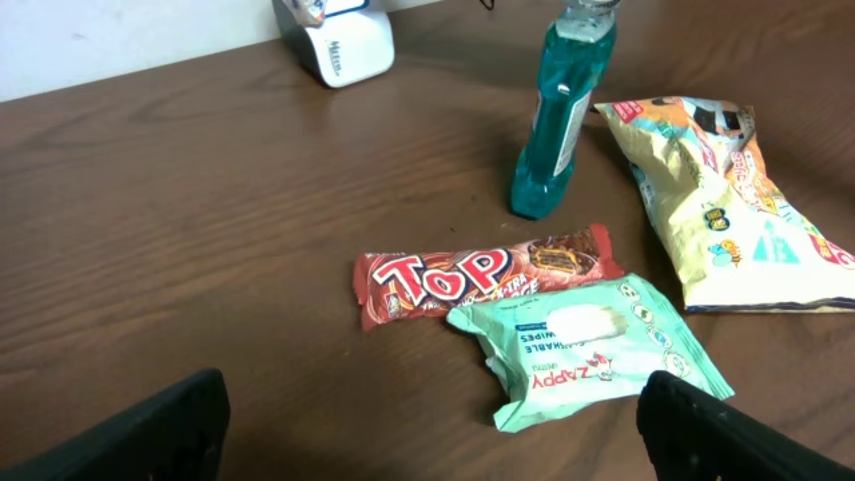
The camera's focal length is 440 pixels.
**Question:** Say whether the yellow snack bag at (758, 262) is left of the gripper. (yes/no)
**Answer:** No

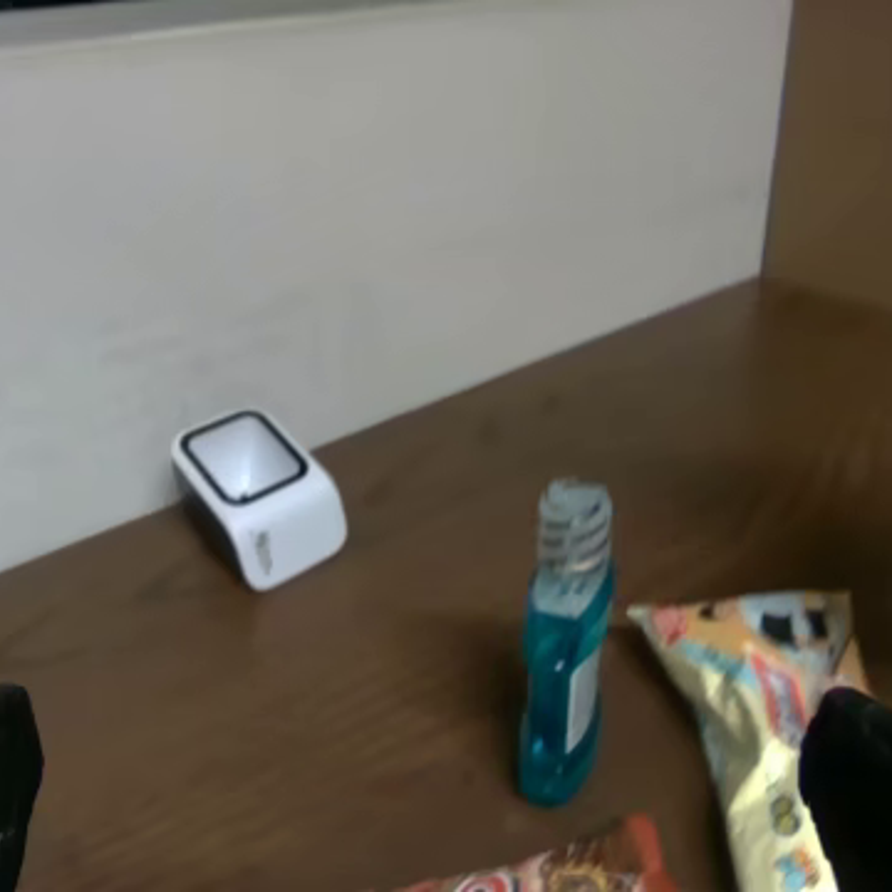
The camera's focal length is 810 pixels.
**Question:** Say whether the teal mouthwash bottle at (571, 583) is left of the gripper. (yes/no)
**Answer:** No

